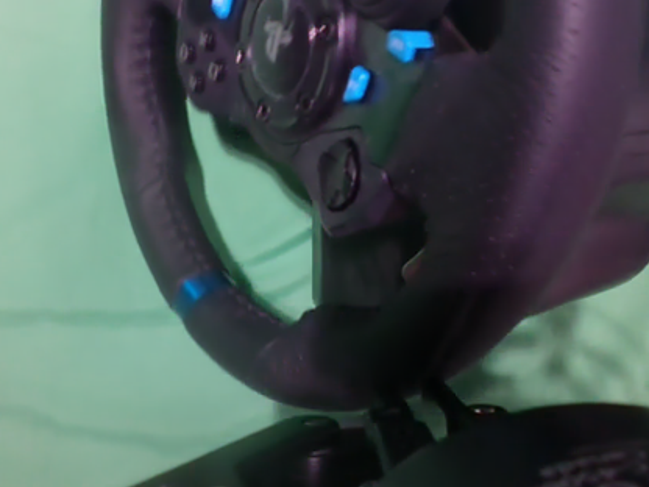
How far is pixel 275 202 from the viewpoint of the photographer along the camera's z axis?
0.426 m

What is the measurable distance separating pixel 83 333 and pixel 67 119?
5.12 inches

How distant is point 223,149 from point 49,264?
12.7 cm

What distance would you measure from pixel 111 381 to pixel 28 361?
0.052 metres

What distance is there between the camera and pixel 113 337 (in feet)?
1.414

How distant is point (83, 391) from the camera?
17.05 inches

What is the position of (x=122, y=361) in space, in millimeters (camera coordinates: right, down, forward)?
(-125, 73, 433)

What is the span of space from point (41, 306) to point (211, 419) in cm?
12.5

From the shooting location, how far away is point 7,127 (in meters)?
0.411

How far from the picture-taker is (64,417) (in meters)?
0.434

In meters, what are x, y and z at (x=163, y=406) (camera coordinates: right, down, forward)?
(-0.101, 0.102, 0.438)

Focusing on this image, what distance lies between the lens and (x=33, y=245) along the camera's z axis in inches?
16.56

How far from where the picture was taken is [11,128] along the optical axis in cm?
41.1

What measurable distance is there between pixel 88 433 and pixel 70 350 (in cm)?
5.3

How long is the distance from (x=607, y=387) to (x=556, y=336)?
47 millimetres

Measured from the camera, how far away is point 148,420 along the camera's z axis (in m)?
0.438

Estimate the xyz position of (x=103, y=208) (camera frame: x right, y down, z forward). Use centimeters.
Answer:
(-13.3, -2.1, 42.1)

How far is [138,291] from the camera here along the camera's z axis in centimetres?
42.9
